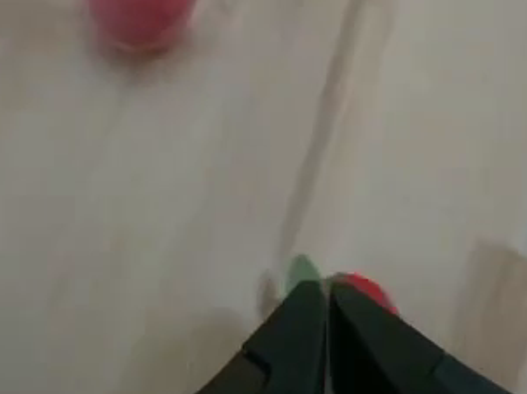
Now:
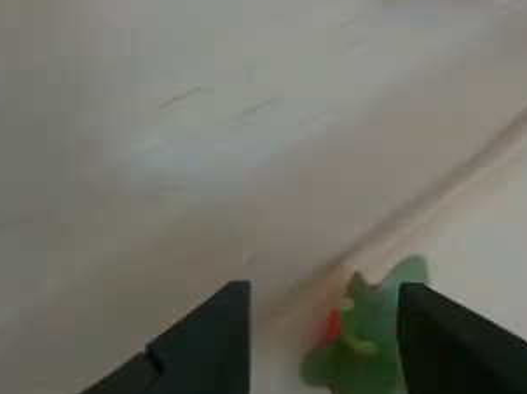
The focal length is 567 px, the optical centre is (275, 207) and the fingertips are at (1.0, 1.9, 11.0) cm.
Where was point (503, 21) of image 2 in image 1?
[254, 34]
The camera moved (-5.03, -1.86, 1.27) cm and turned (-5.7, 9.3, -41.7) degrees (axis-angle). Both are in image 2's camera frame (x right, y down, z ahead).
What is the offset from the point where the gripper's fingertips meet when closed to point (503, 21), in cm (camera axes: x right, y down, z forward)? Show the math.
Same point in image 1: (254, 34)
Lens distortion: small
With the camera's turn undone = (254, 34) rotated by (5.7, -9.3, 41.7) degrees = (313, -26)
Parallax in x = 313 − 503 = -190 px
Pixels from centre = 313 − 275 = 38 px
Depth = (focal length × move right − pixels from centre × move ahead) / parallax = (567 × (-5.03) − 38 × 1.27) / (-190) = (-2852.01 − 48.26) / (-190) = -2900.27 / (-190) = 15.3 cm
Right of the camera = (x − centre x) × depth / focal length = (503 − 275) × 15.3 / 567 = 6.2 cm
Down from the camera = (y − centre y) × depth / focal length = (21 − 207) × 15.3 / 567 = -5.0 cm
Offset = (right, down, depth) − fingertips = (6.2, -5.0, 15.3) − (1.0, 1.9, 11.0) = (5.2, -6.9, 4.3) cm
Between the fingers? no
